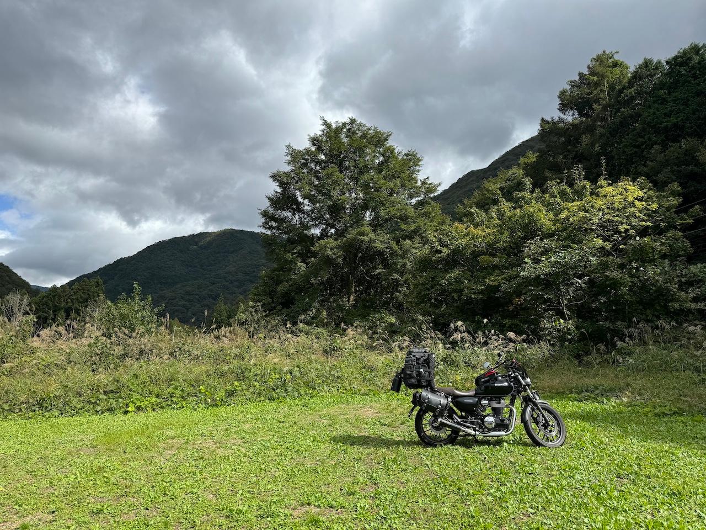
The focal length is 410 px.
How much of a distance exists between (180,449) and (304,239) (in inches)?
748

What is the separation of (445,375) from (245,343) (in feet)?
16.9

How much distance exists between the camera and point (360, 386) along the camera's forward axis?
935 centimetres

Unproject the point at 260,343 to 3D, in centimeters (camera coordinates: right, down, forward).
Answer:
(-249, 210, 1101)

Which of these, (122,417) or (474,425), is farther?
(122,417)

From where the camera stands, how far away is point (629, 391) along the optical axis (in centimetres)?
786

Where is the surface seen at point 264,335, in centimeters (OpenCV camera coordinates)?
(-254, 202, 1181)

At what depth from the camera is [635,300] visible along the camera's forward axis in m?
12.0

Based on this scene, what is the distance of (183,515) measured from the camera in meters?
3.56

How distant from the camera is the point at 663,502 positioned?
3441 millimetres

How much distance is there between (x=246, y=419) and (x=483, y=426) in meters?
4.03

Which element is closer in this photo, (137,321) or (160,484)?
(160,484)

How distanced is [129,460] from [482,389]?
4.56 metres

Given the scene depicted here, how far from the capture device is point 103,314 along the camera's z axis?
13.7 metres

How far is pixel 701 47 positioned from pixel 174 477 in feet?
109

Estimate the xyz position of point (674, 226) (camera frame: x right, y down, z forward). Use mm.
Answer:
(13476, -1631, 17250)

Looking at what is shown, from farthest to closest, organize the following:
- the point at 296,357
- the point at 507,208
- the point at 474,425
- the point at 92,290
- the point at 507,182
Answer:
the point at 92,290, the point at 507,182, the point at 507,208, the point at 296,357, the point at 474,425

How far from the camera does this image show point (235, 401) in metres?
8.43

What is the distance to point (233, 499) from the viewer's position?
3826 millimetres

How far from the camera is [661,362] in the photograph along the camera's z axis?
30.5ft

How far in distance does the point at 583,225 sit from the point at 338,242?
11.5m

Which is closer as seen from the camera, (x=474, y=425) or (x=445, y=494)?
(x=445, y=494)

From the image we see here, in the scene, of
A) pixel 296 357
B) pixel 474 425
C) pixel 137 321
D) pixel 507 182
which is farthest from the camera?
pixel 507 182
